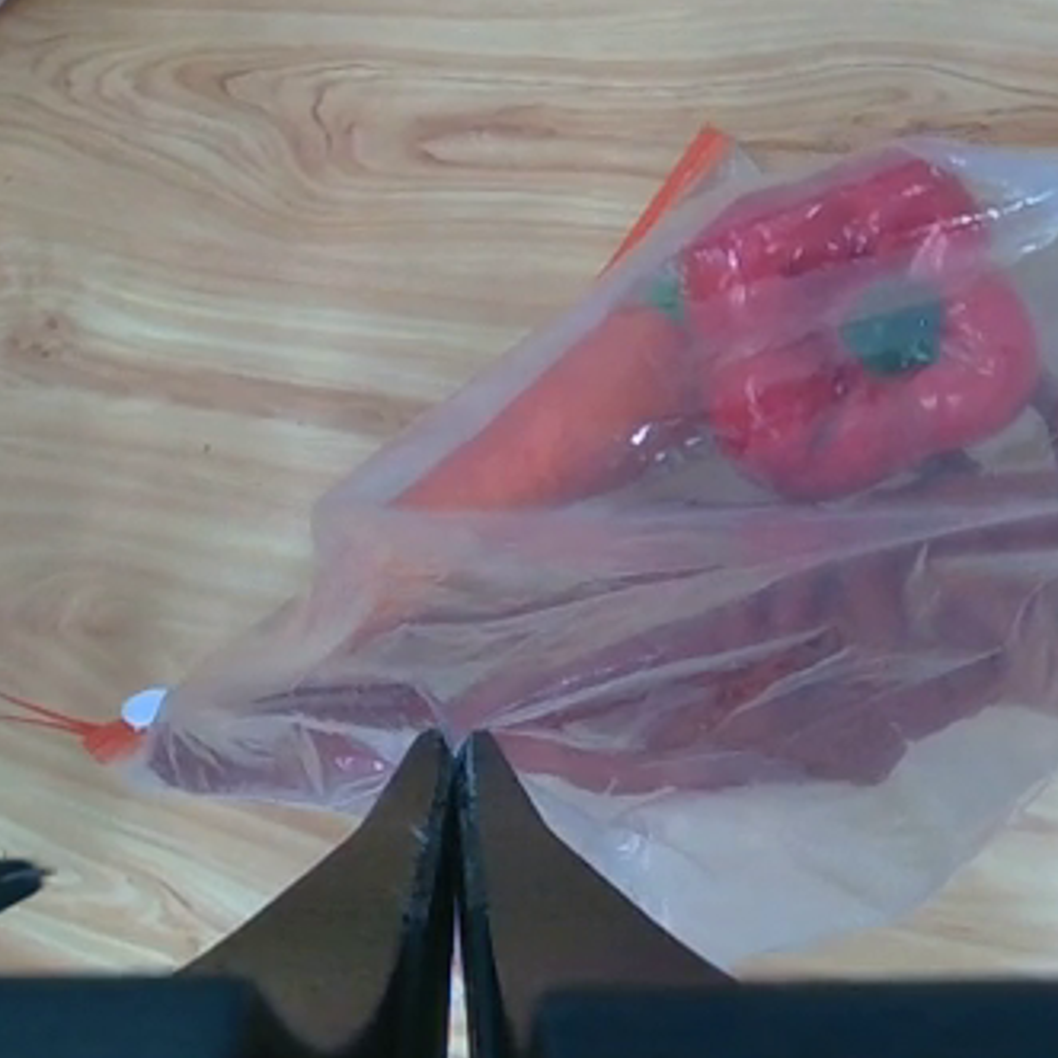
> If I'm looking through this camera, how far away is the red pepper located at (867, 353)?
33.8 centimetres
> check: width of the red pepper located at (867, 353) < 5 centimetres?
nope
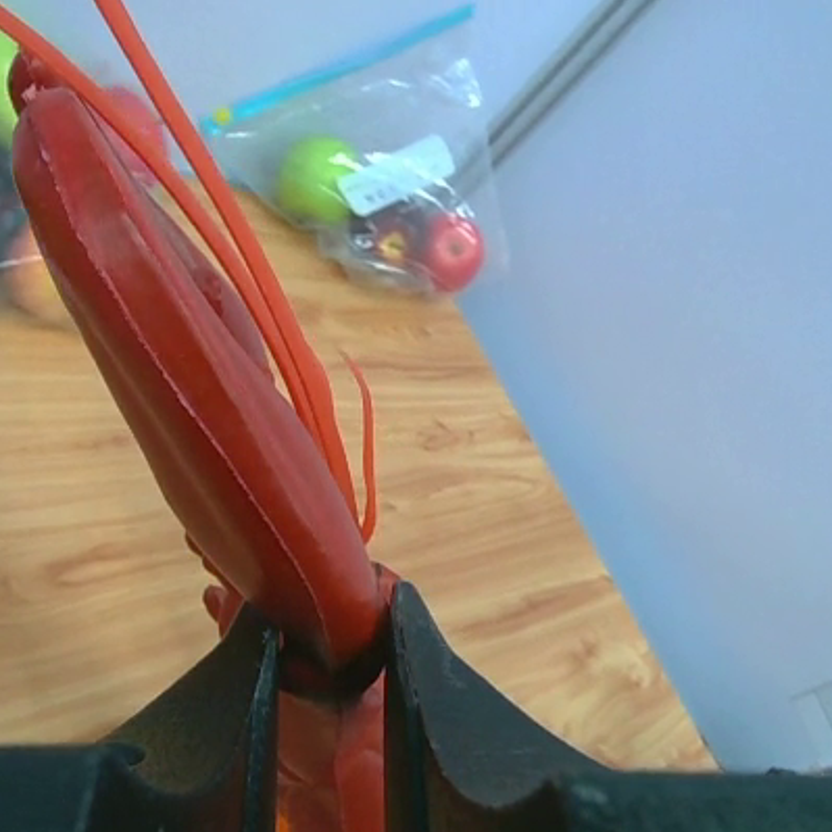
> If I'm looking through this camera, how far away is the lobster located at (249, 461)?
10.6 centimetres
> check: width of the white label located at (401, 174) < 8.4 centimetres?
yep
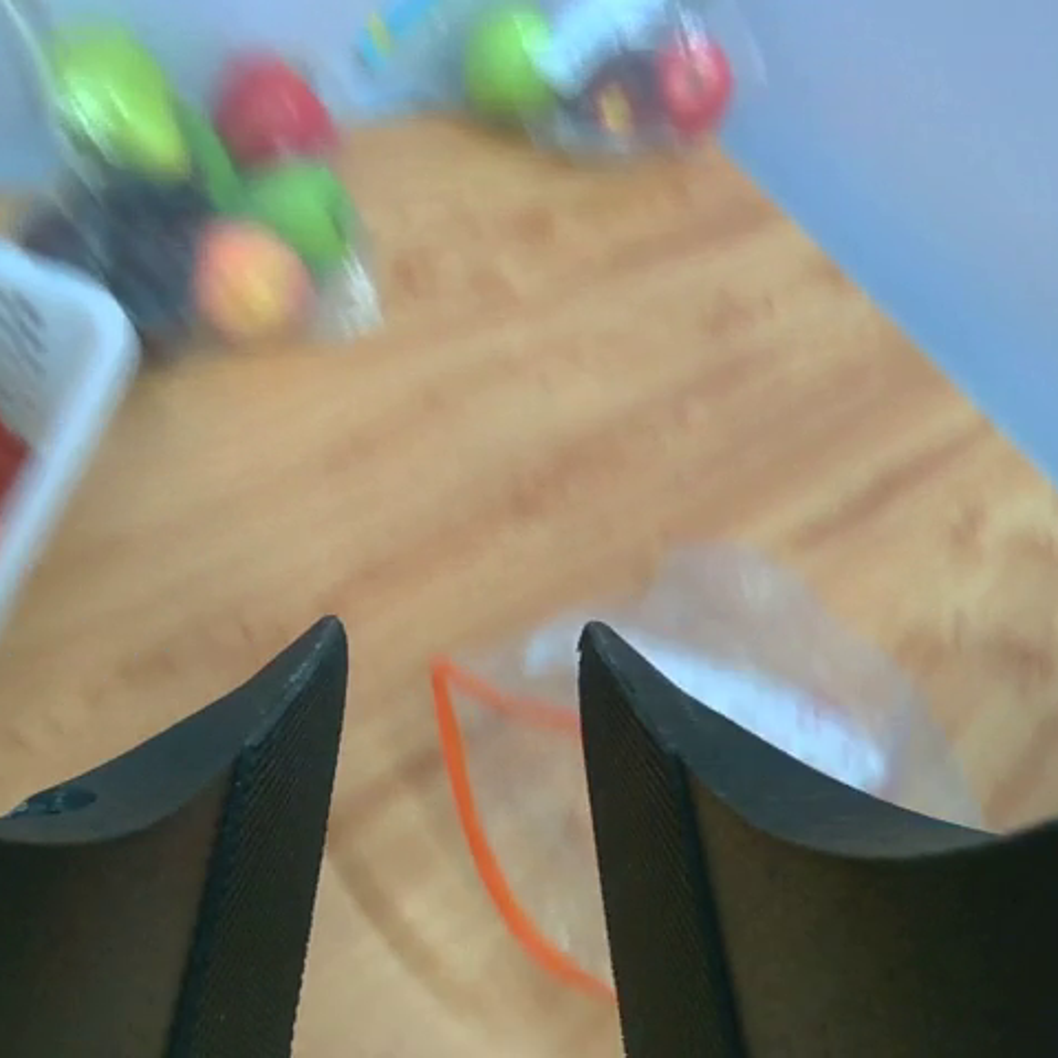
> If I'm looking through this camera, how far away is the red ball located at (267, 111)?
52.4 centimetres
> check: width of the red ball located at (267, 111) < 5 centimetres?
nope
